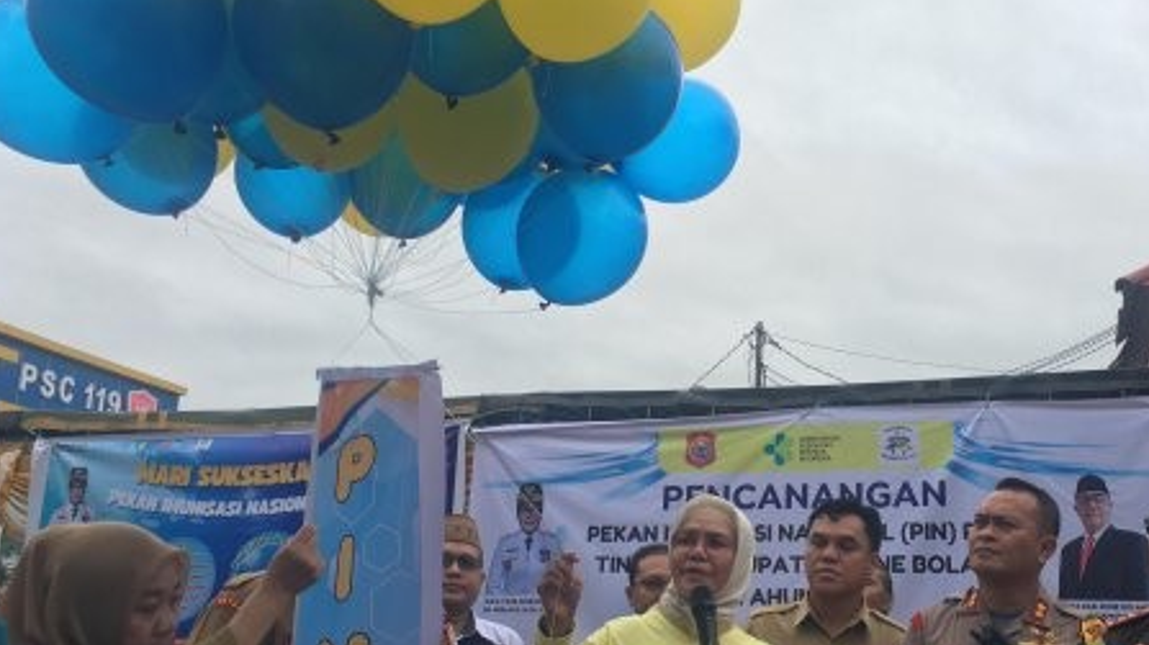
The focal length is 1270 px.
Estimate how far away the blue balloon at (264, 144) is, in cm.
381.1
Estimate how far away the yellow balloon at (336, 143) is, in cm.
364.5
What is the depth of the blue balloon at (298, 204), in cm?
419.9
